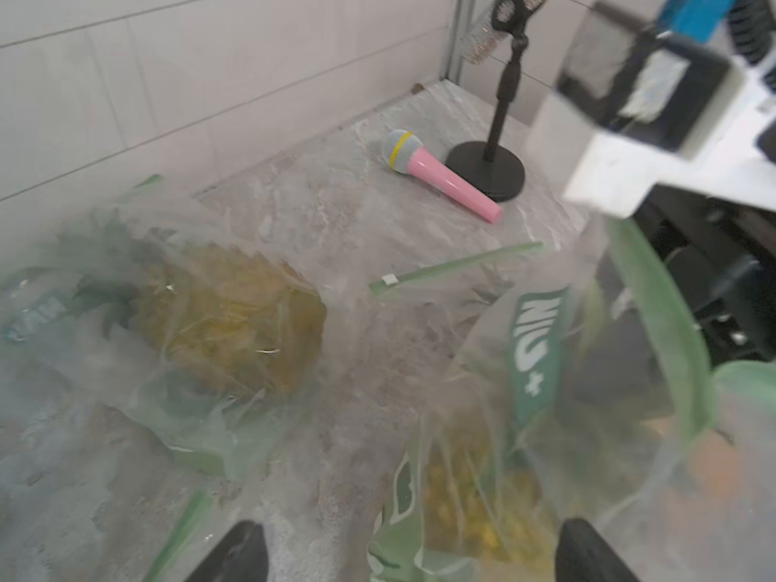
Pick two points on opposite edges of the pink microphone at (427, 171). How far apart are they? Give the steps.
Actual span ≈ 15.7 cm
Opposite edges: (386, 137), (482, 218)
Apparent span = √((482 - 386)² + (218 - 137)²) = 126 px
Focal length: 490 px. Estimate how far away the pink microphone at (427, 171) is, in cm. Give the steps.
Depth = focal length · actual span / apparent span = 490 · 15.7 / 126 = 61.1 cm
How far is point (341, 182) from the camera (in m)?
0.621
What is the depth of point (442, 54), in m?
0.835
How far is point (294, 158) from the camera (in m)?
0.640
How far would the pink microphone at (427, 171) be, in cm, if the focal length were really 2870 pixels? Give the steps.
Depth = focal length · actual span / apparent span = 2870 · 15.7 / 126 = 357.6 cm
